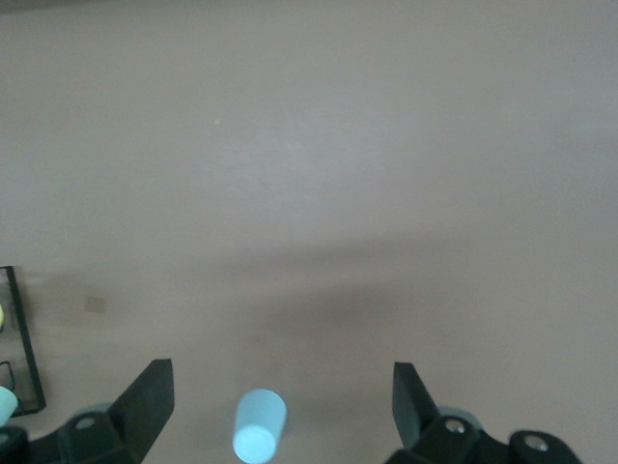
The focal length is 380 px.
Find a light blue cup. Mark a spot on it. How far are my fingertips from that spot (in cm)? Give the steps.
Where the fingertips would meet: pixel (286, 369), depth ≈ 16.4 cm
Light blue cup: pixel (263, 411), depth ≈ 52.9 cm
Ahead = object depth − fingertip depth = 52.9 − 16.4 = 36.5 cm
Right of the fingertips ≈ -5.8 cm
Down from the fingertips ≈ 19.3 cm
Distance = √(ahead² + right² + down²) = √(36.5² + (-5.8)² + 19.3²) = 41.7 cm
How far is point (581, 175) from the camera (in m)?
0.552
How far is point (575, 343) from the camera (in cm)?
57.8
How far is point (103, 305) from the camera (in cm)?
55.9
